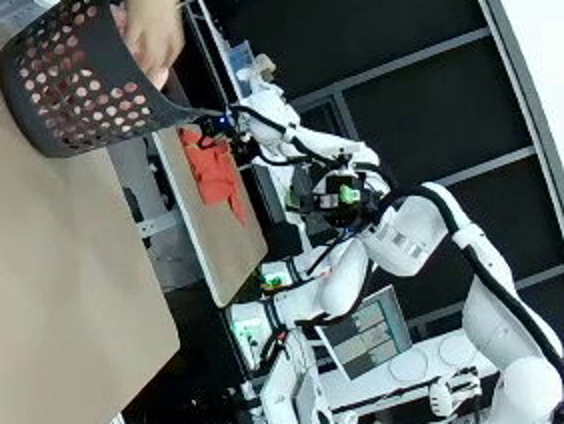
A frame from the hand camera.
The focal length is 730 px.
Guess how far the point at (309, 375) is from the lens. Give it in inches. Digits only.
111.7

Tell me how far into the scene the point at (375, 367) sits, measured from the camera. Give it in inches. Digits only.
134.4

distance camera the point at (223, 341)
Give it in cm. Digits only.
209.0

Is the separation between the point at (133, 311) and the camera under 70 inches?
Yes

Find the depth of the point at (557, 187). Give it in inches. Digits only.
190.0

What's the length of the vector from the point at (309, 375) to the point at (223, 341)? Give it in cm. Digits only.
84.4

